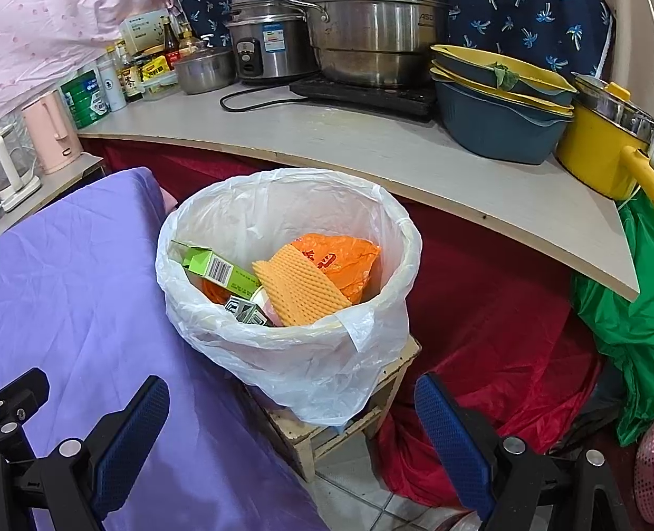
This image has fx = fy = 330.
Q1. Estimate the true distance between the spot at (435, 145) and the purple-covered table at pixel (28, 316).
A1. They're about 23.5 inches apart.

Q2. depth from camera for the green carton at pixel (212, 267)
A2. I'd estimate 11.9 inches.

Q3. Which lies at the greater depth: the orange wrapper at pixel (339, 258) or the spot at (441, 396)?
A3. That's the orange wrapper at pixel (339, 258).

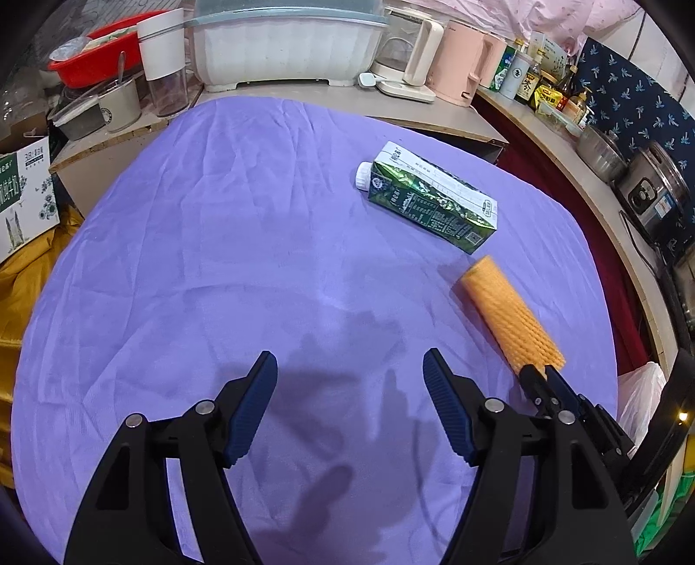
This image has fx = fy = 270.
Q4. Estimate the true distance between the spot at (315, 275) and the carton at pixel (430, 198).
A4. They're about 4.4 inches apart.

Q5. depth from camera for the carton at pixel (430, 198)
A5. I'd estimate 8.0 inches.

Q6. Which lies at the greater depth: the spot at (440, 474) or the spot at (556, 170)?
A6. That's the spot at (556, 170).

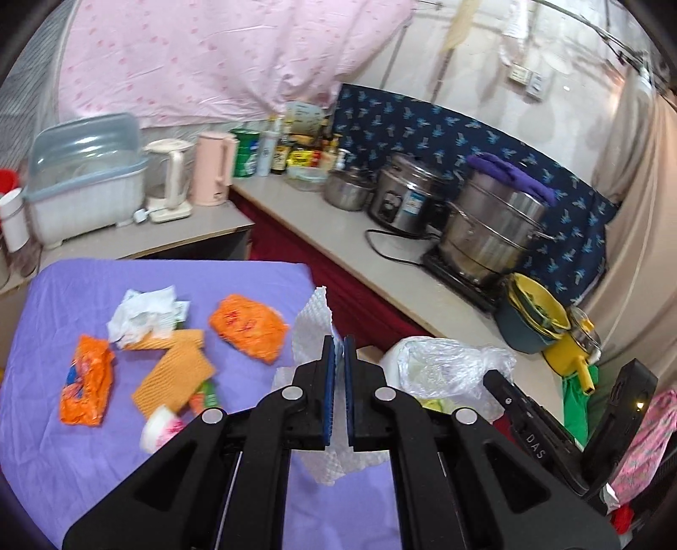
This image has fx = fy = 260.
Q7. Estimate the true distance between the small pink-white packet at pixel (163, 429) and the white embossed paper towel at pixel (312, 322).
A7. They're about 9.1 inches apart.

Q8. depth from camera for the small pink-white packet at pixel (163, 429)
A8. I'd estimate 7.6 inches.

Q9. Which lies at the greater depth: the white embossed paper towel at pixel (312, 322) or the spot at (496, 141)?
A9. That's the spot at (496, 141).

